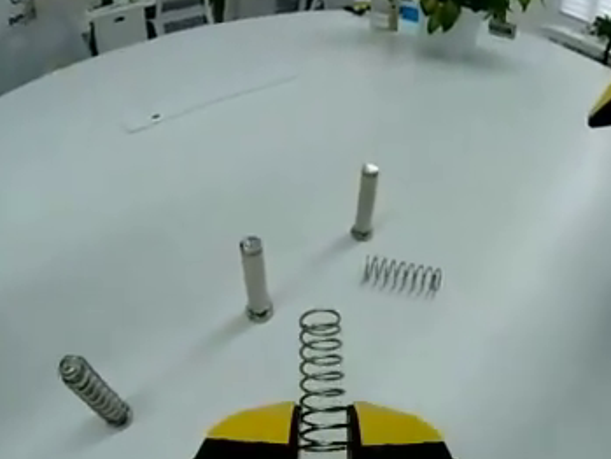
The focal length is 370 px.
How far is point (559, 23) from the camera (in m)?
3.825
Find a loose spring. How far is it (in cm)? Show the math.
Position in the image: (401, 277)
Opposite edges: (363, 269), (442, 285)
Span in pixels = √((442 - 363)² + (285 - 269)²) = 81 px
Real span ≈ 5.5 cm
Depth = focal length × real span / span in pixels = 370 × 5.5 / 81 = 25.1 cm
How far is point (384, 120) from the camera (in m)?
0.440
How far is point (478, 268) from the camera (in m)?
0.258
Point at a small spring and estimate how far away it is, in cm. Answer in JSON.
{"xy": [324, 367], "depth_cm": 19.6}
